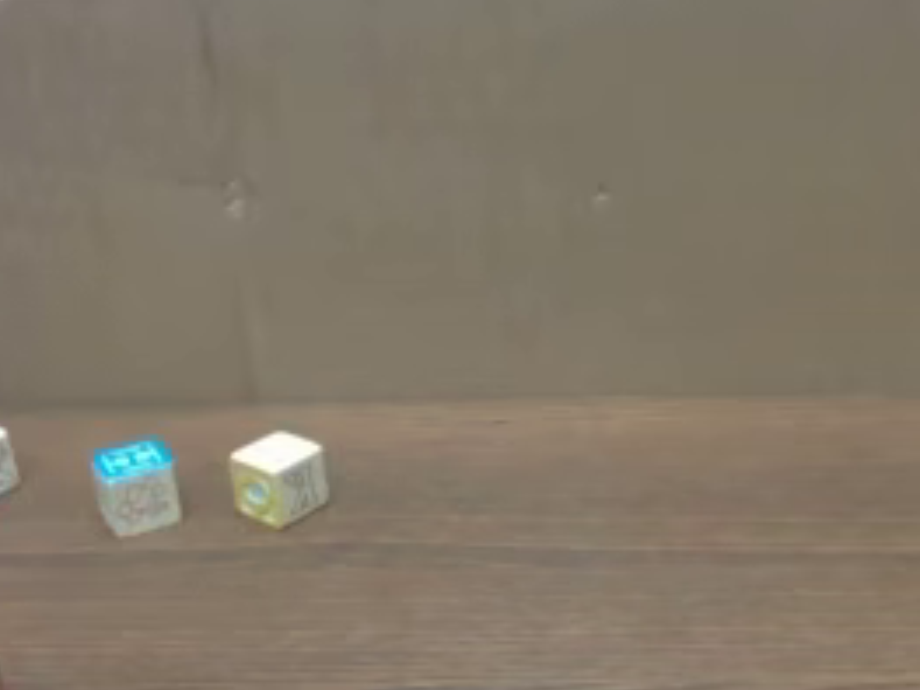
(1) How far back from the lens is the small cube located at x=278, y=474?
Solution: 19.7 inches
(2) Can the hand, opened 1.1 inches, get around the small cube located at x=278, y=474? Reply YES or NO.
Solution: NO
